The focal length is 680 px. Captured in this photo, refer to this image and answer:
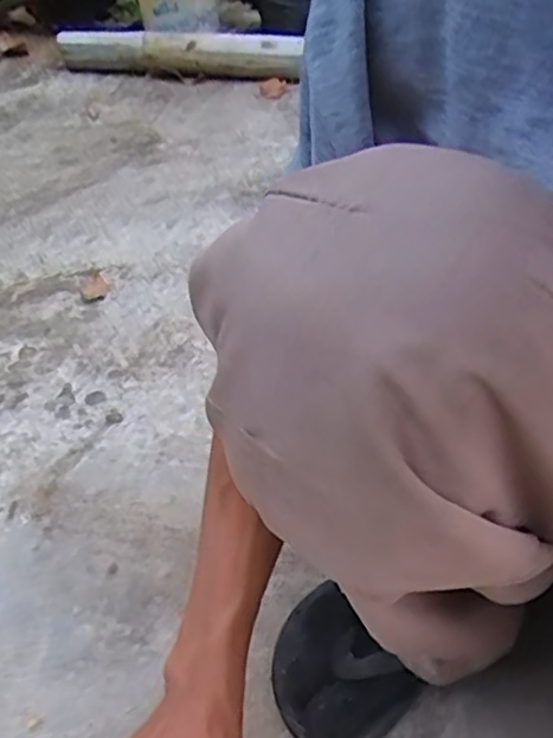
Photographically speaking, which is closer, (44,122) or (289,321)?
(289,321)

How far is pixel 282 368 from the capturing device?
166 mm

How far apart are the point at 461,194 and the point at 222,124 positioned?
1.09m

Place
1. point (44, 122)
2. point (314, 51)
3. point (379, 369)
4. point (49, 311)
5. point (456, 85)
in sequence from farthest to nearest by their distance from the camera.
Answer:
1. point (44, 122)
2. point (49, 311)
3. point (314, 51)
4. point (456, 85)
5. point (379, 369)

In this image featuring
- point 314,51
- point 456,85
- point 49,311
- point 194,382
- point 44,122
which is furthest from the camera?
point 44,122

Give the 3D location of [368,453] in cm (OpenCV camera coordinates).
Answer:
(2.2, 2.0, 16.2)

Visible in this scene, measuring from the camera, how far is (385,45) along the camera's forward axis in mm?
248

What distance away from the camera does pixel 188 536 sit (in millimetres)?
613

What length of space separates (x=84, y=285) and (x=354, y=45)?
0.69 meters

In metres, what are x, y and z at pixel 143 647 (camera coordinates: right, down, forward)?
(-0.105, 0.221, 0.543)

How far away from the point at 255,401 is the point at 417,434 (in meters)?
0.04

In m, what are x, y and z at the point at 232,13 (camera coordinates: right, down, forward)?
(-0.093, -0.760, 1.454)

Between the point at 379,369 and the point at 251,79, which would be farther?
the point at 251,79

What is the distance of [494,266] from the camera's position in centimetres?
15.5

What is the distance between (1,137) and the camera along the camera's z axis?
1179mm

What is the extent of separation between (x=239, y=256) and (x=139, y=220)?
828 mm

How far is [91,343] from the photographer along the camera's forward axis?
798 mm

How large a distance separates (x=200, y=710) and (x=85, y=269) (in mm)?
633

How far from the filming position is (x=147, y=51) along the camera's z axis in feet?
4.22

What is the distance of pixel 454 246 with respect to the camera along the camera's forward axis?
0.516 ft

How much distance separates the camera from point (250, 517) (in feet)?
1.36

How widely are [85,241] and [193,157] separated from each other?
26.8 centimetres

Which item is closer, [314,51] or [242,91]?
[314,51]
